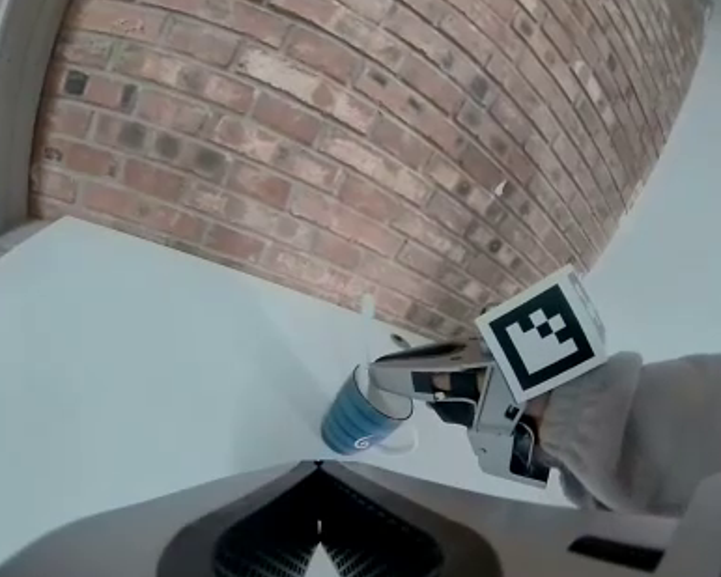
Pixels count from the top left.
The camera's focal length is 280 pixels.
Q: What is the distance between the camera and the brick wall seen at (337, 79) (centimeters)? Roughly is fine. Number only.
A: 40
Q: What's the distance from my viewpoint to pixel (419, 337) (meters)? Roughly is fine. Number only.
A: 0.73
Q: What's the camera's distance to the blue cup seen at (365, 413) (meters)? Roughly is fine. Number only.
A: 0.25
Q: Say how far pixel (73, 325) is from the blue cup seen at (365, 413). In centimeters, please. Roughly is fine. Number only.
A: 34
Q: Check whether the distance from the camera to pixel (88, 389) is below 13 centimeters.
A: nope
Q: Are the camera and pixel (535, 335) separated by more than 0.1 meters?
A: yep
